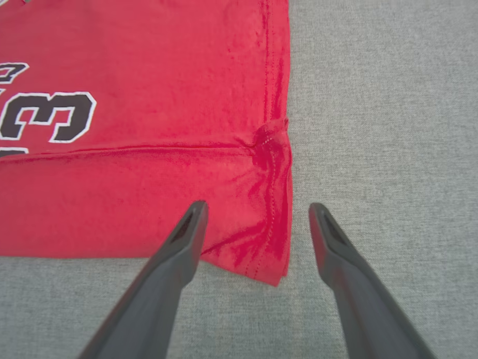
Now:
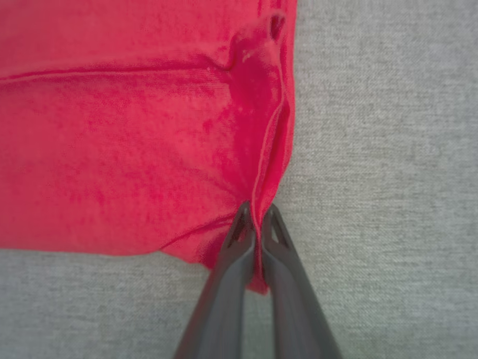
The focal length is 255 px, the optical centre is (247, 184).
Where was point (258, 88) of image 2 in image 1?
[262, 157]
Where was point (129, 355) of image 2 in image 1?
[174, 336]
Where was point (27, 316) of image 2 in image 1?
[104, 309]
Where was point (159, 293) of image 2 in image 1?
[198, 290]
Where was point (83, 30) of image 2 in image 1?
[157, 124]
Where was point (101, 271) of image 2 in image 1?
hidden
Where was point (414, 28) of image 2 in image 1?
[361, 117]
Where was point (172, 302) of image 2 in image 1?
[206, 297]
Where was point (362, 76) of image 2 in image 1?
[328, 148]
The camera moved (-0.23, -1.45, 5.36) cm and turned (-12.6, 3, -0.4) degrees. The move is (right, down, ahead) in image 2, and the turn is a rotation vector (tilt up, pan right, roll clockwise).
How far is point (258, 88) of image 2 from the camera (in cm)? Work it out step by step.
In image 1: (262, 157)
Lens distortion: small
Without the rotation = (262, 157) rotated by (12.6, -3, 0.4) degrees = (249, 98)
Parallax in y = 98 - 88 = 10 px
Pixels from centre = 98 - 184 = -86 px
Depth = (focal length * move down - pixels from centre * move ahead) / parallax = (255 * (-1.45) - (-86) * 5.36) / 10 = (-369.75 - (-460.96)) / 10 = 91.21 / 10 = 9.1 cm
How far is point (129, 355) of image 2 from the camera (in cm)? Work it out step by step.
In image 1: (174, 336)
Lens distortion: small
Without the rotation = (174, 336) rotated by (12.6, -3, 0.4) degrees = (166, 269)
Parallax in y = 269 - 355 = -86 px
Pixels from centre = 269 - 184 = 85 px
Depth = (focal length * move down - pixels from centre * move ahead) / parallax = (255 * (-1.45) - 85 * 5.36) / (-86) = (-369.75 - 455.6) / (-86) = -825.35 / (-86) = 9.6 cm
